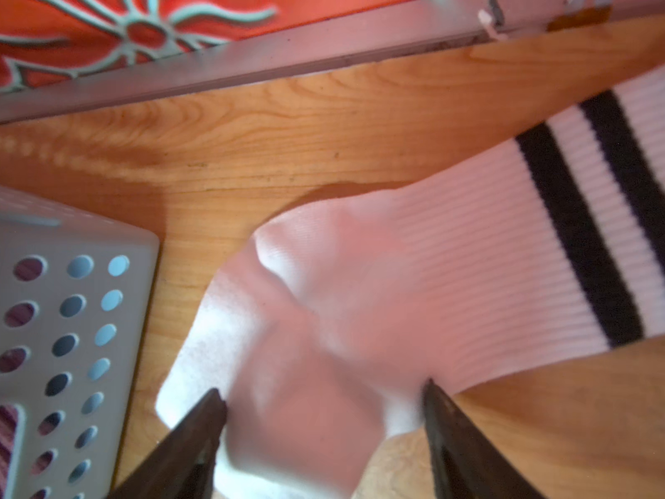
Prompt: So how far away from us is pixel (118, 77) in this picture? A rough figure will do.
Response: I'd estimate 0.18 metres.

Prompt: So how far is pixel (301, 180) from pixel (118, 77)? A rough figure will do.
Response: They're about 0.16 metres apart.

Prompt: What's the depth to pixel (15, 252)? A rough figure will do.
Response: Maybe 0.09 metres.

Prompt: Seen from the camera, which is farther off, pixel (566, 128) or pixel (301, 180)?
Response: That's pixel (301, 180).

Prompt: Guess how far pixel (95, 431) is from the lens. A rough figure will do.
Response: 0.13 metres, roughly.

